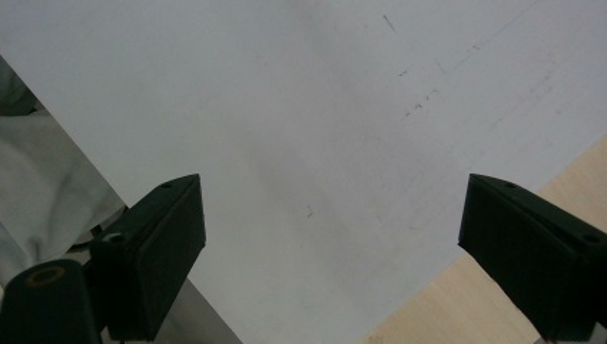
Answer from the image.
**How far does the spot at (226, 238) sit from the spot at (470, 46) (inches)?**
The distance is about 9.2 in.

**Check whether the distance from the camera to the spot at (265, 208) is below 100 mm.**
nope

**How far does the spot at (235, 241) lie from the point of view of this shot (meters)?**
The spot at (235, 241) sits about 0.221 m away.

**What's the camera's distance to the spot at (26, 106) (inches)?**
About 17.1 in from the camera.

